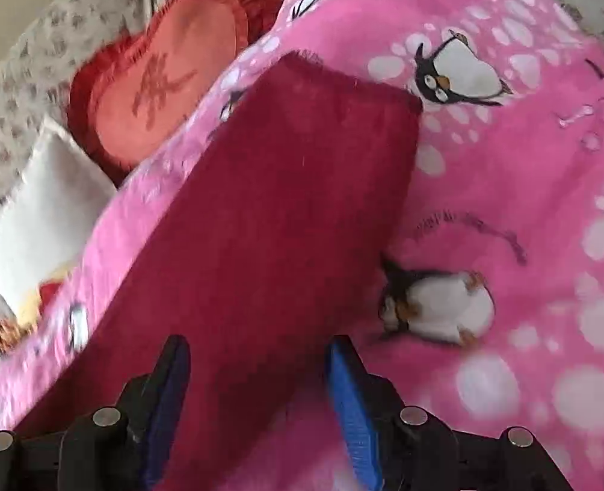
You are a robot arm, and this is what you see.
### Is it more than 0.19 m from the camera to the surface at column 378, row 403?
No.

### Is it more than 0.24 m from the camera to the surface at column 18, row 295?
Yes.

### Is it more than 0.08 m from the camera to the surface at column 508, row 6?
Yes.

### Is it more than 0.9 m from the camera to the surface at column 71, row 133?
No.

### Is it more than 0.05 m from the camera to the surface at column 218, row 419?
Yes.

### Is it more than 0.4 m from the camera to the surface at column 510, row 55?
No.

